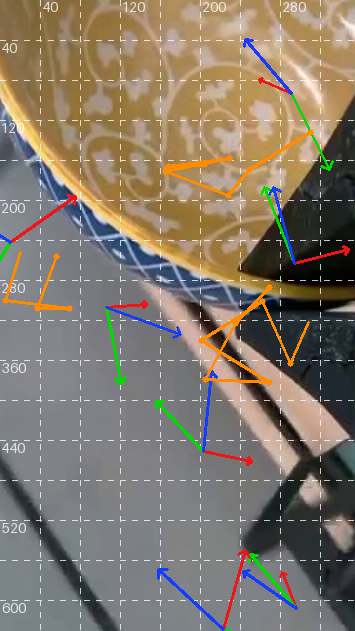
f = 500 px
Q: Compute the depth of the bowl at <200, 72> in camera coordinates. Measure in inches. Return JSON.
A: {"estimate_in": 5.3}
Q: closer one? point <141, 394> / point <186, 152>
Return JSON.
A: {"estimate": "point <186, 152>"}
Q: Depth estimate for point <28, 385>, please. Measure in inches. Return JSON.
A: {"estimate_in": 63.3}
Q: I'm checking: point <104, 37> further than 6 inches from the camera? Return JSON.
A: {"estimate": false}
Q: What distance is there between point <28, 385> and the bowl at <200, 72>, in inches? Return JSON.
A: {"estimate_in": 62.2}
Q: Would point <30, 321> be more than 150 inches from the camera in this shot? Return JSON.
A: {"estimate": false}
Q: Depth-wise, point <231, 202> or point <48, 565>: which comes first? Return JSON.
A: {"estimate": "point <231, 202>"}
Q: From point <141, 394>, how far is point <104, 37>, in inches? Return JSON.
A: {"estimate_in": 51.9}
